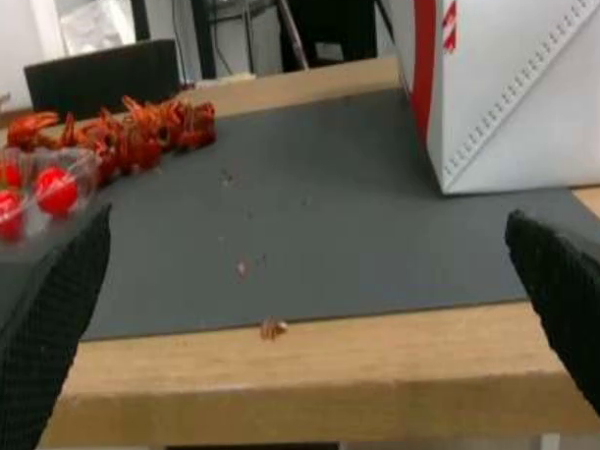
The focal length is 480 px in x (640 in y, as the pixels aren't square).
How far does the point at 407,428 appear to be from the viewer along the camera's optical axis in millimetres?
170

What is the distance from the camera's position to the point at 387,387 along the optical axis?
16.9cm

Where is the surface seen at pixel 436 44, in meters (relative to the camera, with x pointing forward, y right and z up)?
(0.283, 0.081, 0.080)

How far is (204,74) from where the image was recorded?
4.800ft

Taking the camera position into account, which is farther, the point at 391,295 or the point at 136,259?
the point at 136,259

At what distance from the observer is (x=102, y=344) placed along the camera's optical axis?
0.708ft

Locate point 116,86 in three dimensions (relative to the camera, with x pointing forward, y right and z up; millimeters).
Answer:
(739, -296, 167)

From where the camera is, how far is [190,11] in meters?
1.39

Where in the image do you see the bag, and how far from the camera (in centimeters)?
[579, 20], 25.8 centimeters

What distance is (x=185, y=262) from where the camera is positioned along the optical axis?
27.6 cm

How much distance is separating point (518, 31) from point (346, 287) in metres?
0.15

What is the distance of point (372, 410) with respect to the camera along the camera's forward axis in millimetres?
170

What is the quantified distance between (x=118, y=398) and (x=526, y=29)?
24.9 centimetres

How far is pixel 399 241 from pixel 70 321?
190 millimetres

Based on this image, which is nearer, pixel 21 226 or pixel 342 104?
pixel 21 226

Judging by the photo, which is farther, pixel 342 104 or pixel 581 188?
pixel 342 104

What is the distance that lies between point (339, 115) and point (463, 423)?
1.193 ft

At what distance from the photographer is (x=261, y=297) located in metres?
0.23
